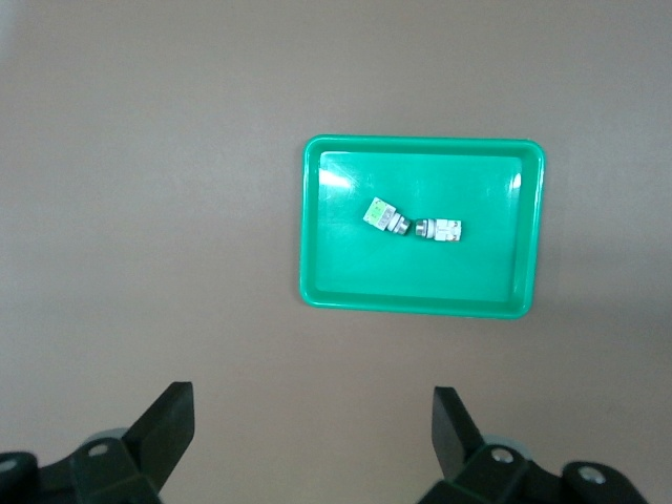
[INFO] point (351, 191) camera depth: 61 cm.
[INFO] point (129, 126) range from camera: 63 cm.
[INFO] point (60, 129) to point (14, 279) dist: 27 cm.
